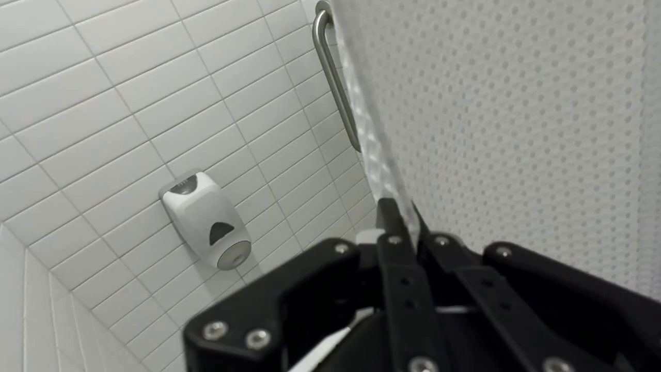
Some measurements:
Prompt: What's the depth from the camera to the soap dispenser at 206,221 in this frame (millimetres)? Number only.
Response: 1034

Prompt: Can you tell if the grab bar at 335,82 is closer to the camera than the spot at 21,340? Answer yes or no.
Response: no

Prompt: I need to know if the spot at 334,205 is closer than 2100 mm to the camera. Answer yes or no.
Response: yes

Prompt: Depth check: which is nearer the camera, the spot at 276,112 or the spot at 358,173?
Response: spot at 276,112

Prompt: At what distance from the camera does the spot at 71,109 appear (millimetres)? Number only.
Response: 889

